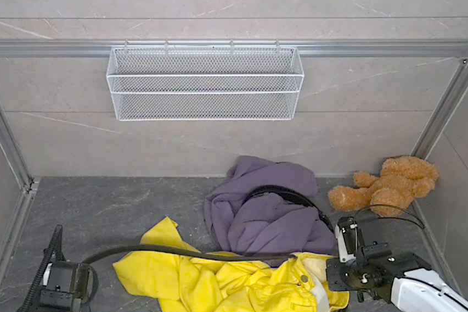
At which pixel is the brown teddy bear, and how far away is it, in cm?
(401, 181), 110.9 cm
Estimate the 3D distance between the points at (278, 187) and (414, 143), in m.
0.423
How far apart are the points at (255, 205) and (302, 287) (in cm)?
32.0
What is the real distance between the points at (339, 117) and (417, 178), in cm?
27.6
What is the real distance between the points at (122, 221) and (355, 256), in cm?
65.4
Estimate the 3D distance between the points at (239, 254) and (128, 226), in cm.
33.9
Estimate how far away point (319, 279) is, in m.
0.858
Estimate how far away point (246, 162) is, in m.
1.195
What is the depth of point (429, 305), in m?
0.539
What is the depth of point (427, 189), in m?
1.048
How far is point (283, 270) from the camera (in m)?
0.908
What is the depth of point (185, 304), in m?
0.918
